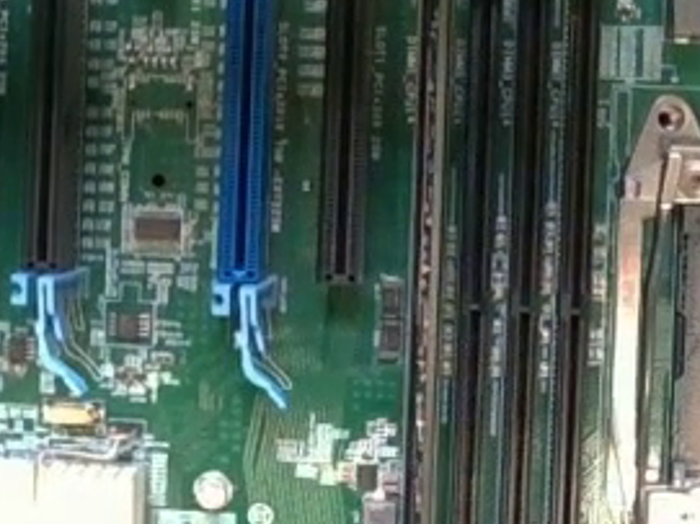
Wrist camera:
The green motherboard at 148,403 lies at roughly 22cm from the camera.
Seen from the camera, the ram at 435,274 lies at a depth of 21cm.
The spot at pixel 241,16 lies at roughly 20cm from the camera.
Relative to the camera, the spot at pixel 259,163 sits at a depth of 21cm.
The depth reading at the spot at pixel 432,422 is 22cm.
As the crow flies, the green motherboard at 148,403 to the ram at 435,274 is 7cm.
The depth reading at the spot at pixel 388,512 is 22cm.
